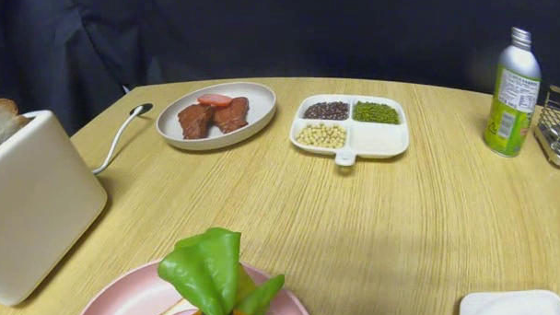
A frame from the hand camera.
What's the distance to the white toaster at <13, 207> from the camera position? Answer in millimetres. Format: JSON
=> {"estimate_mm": 210}
Of the leafy greens at <207, 270> and the surface at <35, 198>, which one is farther from the camera? Format: JSON
=> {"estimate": "surface at <35, 198>"}
how far away is the round wooden table at <404, 235> from the camera in this shot
Answer in millimetres. Format: JSON
=> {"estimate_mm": 270}
Am I right that the surface at <422, 130> is closer to the camera than the surface at <60, 227>, or not? Format: JSON
=> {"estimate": false}
How much distance separates the camera from the surface at <332, 14>? Answer in millimetres. Format: JSON
=> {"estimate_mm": 599}
Checking: how far is the surface at <238, 185> from my camera right now? Answer in millimetres. Format: JSON
=> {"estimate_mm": 358}
the depth at the surface at <309, 150>? Answer in millimetres. Format: JSON
=> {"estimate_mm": 384}
